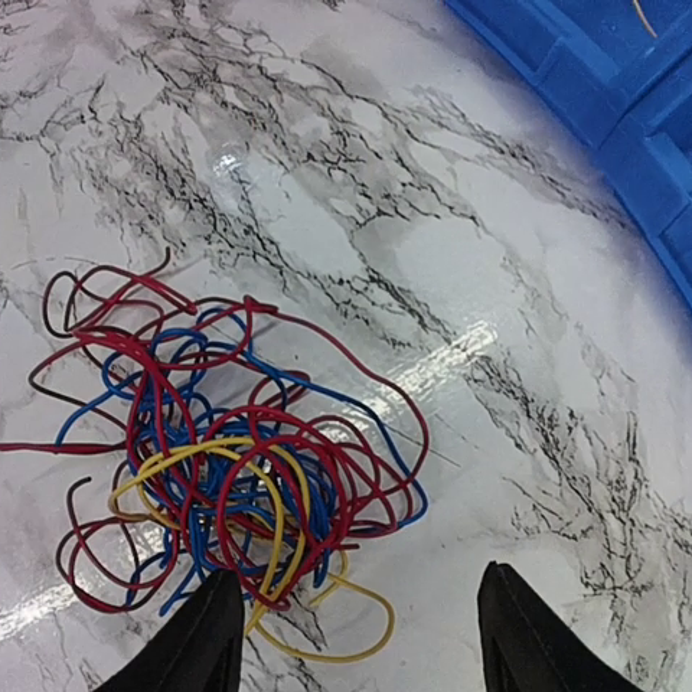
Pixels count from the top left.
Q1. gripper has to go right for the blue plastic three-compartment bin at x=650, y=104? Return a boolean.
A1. True

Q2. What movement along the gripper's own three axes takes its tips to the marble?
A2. 1.0 centimetres to the left / 6.8 centimetres up / 16.2 centimetres forward

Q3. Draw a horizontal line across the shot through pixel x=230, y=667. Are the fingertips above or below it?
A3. Above

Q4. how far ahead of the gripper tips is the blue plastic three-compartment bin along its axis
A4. 11.1 centimetres

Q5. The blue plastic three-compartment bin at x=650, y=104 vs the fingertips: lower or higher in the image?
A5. Higher

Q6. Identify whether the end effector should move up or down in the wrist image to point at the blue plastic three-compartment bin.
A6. Up

